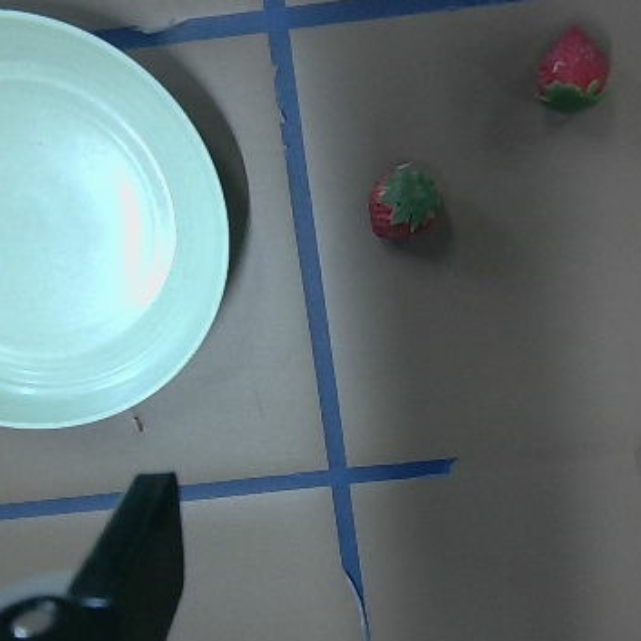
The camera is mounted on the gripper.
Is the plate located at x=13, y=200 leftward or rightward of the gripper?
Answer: left
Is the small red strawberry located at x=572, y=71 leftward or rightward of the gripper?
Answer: right
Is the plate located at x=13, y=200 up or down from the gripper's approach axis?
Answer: up
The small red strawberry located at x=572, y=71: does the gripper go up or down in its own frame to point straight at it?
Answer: up
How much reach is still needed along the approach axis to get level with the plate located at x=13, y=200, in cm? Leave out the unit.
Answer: 25.0
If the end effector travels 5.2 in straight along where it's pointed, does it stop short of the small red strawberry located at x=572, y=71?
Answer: yes
